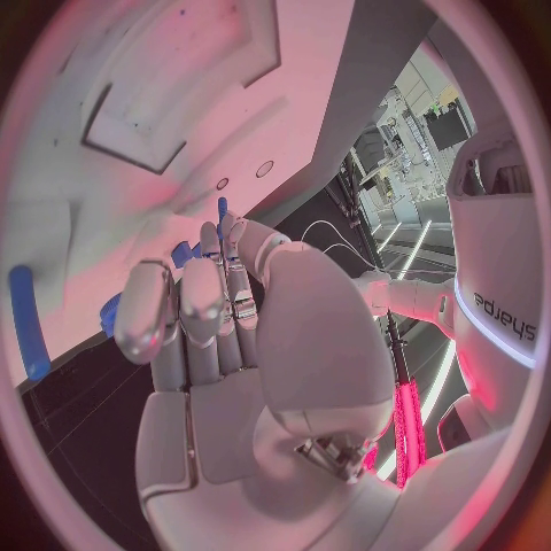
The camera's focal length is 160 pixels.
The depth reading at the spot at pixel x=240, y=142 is 10 centimeters.
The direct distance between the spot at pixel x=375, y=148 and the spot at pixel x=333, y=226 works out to 146 centimeters.
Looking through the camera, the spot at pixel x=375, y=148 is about 127 centimeters away.
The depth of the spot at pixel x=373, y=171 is 222 centimeters.
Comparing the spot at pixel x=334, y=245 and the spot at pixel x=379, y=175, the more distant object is the spot at pixel x=379, y=175.
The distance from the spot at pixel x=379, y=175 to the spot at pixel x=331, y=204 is 292 centimeters.
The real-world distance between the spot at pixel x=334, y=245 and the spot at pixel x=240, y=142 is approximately 63 centimeters.
